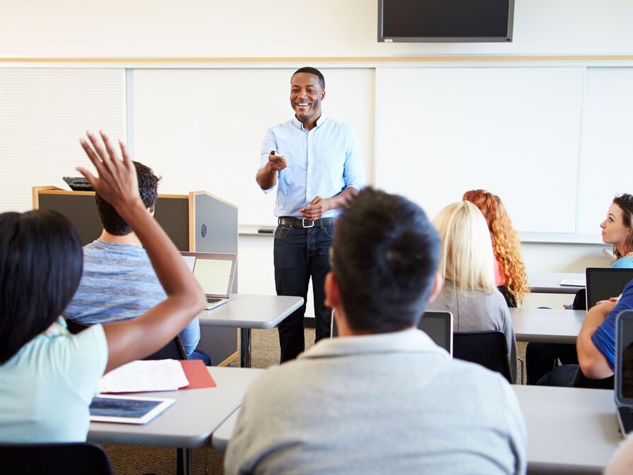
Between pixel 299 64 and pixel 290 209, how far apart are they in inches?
77.5

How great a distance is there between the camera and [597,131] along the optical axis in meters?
4.75

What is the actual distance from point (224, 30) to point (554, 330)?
384cm

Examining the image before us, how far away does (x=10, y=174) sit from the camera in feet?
18.3

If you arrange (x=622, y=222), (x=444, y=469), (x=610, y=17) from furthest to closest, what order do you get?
1. (x=610, y=17)
2. (x=622, y=222)
3. (x=444, y=469)

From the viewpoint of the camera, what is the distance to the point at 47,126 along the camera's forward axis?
5.50 m

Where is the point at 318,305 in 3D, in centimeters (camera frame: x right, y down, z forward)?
(1, 36, 337)

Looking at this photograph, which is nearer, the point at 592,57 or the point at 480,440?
the point at 480,440

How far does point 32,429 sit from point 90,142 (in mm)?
532

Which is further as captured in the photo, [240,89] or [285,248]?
[240,89]

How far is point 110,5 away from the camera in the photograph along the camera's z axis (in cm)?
534

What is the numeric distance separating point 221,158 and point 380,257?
14.9 feet

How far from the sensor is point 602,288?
8.45 ft

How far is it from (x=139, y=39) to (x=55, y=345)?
4631 mm

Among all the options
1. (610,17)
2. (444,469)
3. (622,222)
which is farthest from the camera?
(610,17)

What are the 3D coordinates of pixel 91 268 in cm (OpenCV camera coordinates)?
(-73, 10, 208)

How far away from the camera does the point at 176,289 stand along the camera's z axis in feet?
4.32

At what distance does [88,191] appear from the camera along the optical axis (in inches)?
132

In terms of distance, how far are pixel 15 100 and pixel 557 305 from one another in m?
4.84

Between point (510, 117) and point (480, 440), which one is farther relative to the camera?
point (510, 117)

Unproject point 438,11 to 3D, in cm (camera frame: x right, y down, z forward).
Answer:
(92, -169, 470)

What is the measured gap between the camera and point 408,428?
85 cm

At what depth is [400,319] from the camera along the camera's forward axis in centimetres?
94
